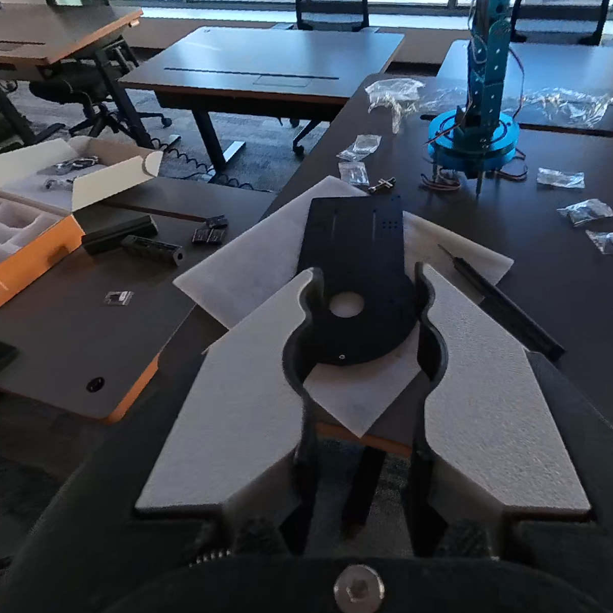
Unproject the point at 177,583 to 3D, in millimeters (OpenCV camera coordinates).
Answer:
(-15, 35, 55)

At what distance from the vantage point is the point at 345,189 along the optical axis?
60.3cm

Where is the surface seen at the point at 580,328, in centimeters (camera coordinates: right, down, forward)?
(29.1, 2.2, 38.5)

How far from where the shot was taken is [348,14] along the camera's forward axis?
2421 mm

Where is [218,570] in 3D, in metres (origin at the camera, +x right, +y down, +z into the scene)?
(-0.010, 0.034, 0.055)

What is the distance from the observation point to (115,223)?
129.4 cm

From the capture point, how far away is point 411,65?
3.260 m

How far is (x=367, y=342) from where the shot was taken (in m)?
0.417

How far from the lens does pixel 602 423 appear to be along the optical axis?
6.8cm

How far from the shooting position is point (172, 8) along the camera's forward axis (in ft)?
13.502

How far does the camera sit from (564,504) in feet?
0.187

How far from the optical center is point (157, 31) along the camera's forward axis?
13.182 ft
